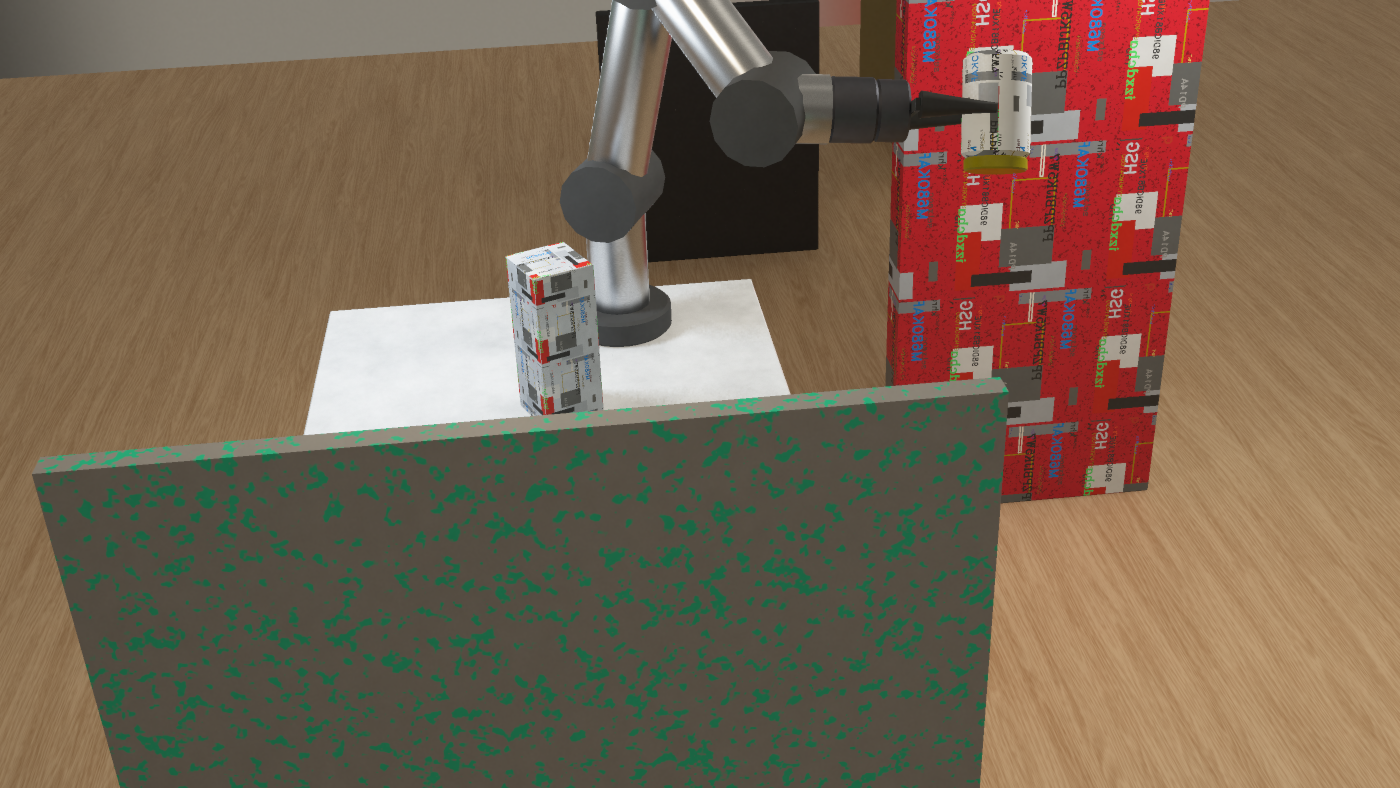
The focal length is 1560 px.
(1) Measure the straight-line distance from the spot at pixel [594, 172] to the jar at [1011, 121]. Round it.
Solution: Estimated: 0.5m.
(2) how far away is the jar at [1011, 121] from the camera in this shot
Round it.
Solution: About 1.7m.
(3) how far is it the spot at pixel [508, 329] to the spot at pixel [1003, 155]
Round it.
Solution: Straight line: 0.7m.
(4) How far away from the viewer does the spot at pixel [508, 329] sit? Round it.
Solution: It's about 2.1m away.
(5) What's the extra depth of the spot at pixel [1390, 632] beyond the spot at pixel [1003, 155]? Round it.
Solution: 1.0m farther.
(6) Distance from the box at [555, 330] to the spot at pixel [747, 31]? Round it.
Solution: I'd say 0.4m.
